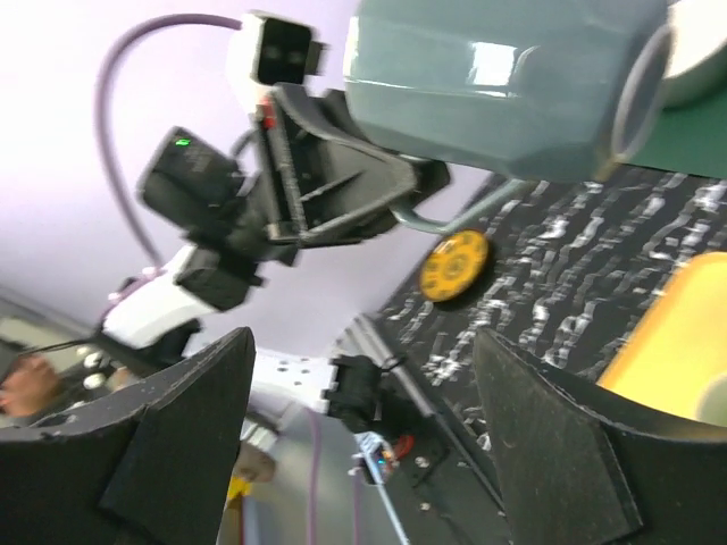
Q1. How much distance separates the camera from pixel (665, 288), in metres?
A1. ~0.478 m.

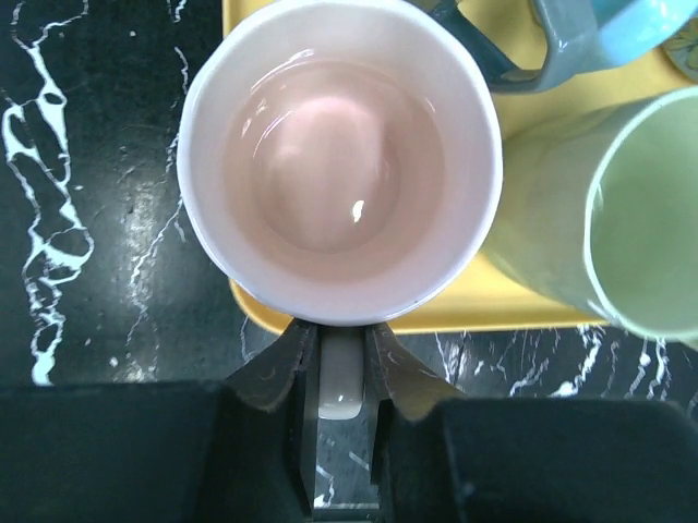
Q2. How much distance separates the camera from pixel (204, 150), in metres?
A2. ~0.113 m.

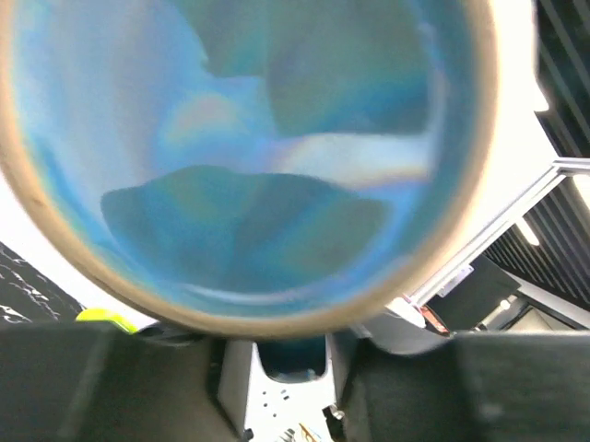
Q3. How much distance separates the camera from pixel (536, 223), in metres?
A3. ~3.233 m.

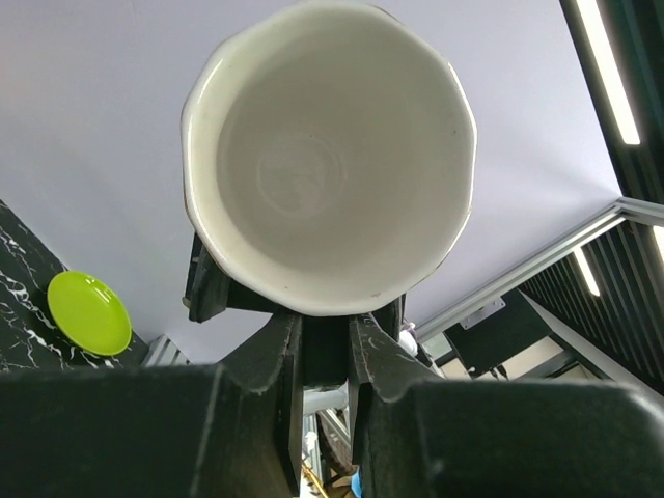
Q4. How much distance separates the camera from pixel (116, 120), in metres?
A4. ~0.669 m.

